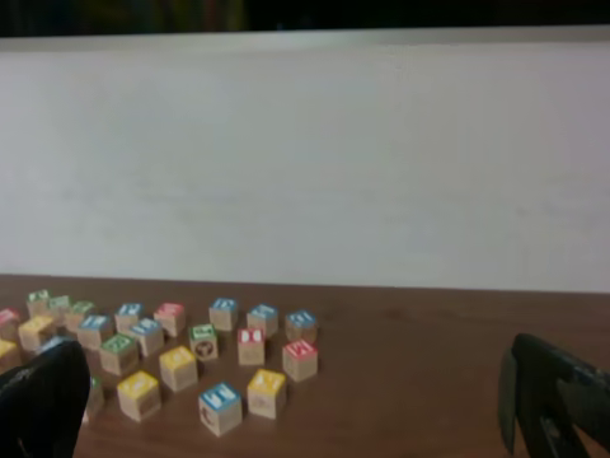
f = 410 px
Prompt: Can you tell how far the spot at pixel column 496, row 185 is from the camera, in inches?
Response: roughly 24 inches

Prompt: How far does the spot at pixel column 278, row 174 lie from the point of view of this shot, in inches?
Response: roughly 24 inches

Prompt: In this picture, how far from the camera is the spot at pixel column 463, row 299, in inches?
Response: roughly 25 inches

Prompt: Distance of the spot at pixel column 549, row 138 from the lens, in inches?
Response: roughly 22 inches

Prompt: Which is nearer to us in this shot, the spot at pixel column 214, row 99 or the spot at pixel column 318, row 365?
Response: the spot at pixel column 318, row 365

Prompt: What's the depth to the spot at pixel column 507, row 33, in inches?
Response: roughly 21 inches

